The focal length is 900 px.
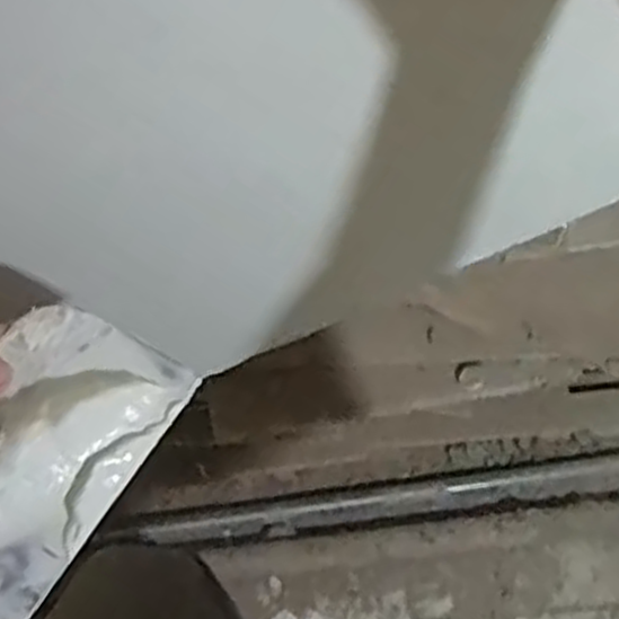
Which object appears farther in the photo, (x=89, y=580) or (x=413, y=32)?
(x=89, y=580)

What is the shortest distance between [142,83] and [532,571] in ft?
2.158

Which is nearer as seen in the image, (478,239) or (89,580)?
(478,239)

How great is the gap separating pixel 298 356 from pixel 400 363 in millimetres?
92

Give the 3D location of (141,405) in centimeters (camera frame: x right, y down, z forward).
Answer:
(-7.6, 4.3, 40.9)

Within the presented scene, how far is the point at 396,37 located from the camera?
1.267 feet

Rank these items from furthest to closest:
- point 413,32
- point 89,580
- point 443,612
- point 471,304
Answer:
point 443,612 → point 471,304 → point 89,580 → point 413,32

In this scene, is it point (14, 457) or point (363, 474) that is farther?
point (363, 474)

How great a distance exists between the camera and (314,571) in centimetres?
90.7

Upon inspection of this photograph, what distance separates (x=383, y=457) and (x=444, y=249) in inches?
18.01

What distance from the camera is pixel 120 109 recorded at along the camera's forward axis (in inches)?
18.86

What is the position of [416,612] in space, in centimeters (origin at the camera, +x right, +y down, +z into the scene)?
(10.2, 28.9, 89.8)

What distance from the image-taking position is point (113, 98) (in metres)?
0.471

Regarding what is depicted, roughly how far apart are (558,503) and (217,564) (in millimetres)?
348

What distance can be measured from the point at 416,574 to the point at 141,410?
0.574m

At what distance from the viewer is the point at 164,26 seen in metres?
0.431

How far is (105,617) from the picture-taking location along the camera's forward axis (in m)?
0.635

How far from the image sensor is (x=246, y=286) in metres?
0.586

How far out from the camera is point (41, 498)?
394 millimetres

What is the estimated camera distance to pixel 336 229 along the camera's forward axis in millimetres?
519

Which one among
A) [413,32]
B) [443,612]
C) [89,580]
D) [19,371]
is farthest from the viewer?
[443,612]

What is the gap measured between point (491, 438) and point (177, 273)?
0.499m

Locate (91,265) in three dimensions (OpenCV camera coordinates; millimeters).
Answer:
(-138, -28, 563)
